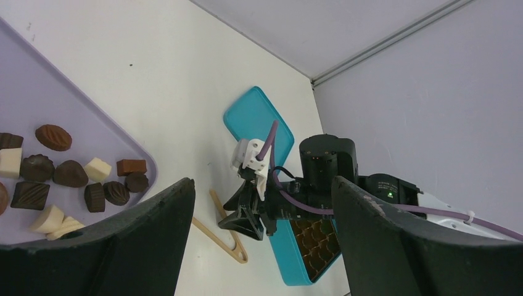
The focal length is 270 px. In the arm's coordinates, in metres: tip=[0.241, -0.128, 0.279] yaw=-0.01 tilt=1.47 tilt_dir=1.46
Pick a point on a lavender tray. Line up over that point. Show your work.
Lavender tray: pixel (42, 100)
Spot straight below the gripper: (92, 248)
Offset right in the image ≈ -0.105 m
Offset up in the image ≈ 0.155 m
Image right, in the arm's axes = (cos(yaw), sin(yaw)) = (cos(-0.01), sin(-0.01)) = (1.000, -0.010)
Image up, in the arm's axes = (-sin(yaw), cos(yaw)) = (0.010, 1.000)
Move = offset right × image right + offset up × image up = -0.105 × (1.000, -0.010) + 0.155 × (0.010, 1.000) = (-0.103, 0.156) m
Target = tip + move = (0.241, -0.128) + (-0.103, 0.156) = (0.138, 0.028) m
Length of the move = √((-0.103)² + 0.156²) = 0.187 m
Lined up to begin with (within 0.02 m)? 0.187 ≥ 0.02, so no
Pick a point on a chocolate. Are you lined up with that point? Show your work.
Chocolate: pixel (53, 137)
Spot straight below the gripper: (92, 248)
Offset right in the image ≈ -0.080 m
Offset up in the image ≈ 0.109 m
Image right, in the arm's axes = (cos(yaw), sin(yaw)) = (cos(-0.01), sin(-0.01)) = (1.000, -0.010)
Image up, in the arm's axes = (-sin(yaw), cos(yaw)) = (0.010, 1.000)
Move = offset right × image right + offset up × image up = -0.080 × (1.000, -0.010) + 0.109 × (0.010, 1.000) = (-0.079, 0.110) m
Target = tip + move = (0.241, -0.128) + (-0.079, 0.110) = (0.162, -0.018) m
Length of the move = √((-0.079)² + 0.110²) = 0.135 m
Lined up (within 0.02 m)? 0.135 ≥ 0.02, so no
